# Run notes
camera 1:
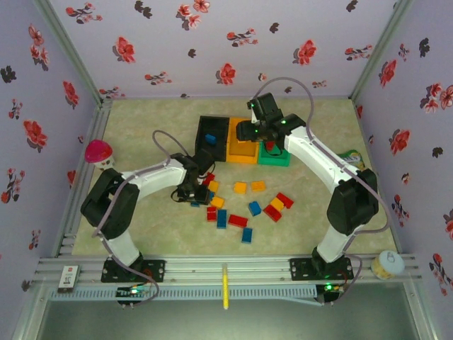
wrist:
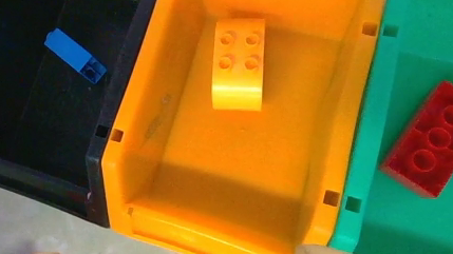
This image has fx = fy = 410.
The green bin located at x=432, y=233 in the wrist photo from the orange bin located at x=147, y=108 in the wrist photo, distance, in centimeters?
18.9 centimetres
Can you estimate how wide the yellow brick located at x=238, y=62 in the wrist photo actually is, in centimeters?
3.1 centimetres
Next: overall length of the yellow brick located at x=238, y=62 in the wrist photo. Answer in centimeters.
6.0 centimetres
